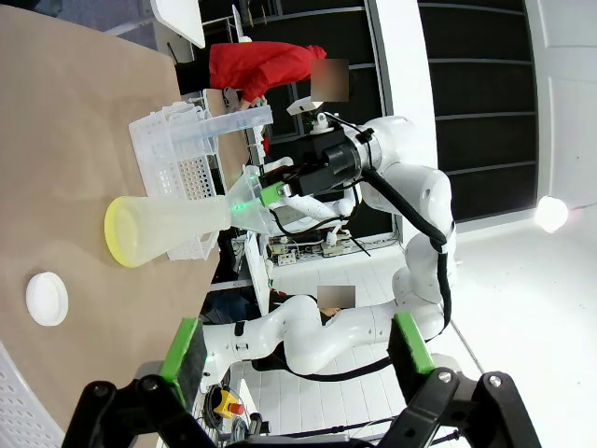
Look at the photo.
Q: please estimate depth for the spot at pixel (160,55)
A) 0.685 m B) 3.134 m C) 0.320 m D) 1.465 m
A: A
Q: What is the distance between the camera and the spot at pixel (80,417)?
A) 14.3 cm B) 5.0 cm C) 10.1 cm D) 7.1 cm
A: D
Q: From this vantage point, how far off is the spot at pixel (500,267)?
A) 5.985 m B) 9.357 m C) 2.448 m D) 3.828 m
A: D
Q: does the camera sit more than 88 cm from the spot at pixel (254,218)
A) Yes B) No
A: B
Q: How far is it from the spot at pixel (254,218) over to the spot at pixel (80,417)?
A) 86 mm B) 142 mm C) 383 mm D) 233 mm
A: C
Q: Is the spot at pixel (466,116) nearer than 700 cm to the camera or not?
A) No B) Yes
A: B
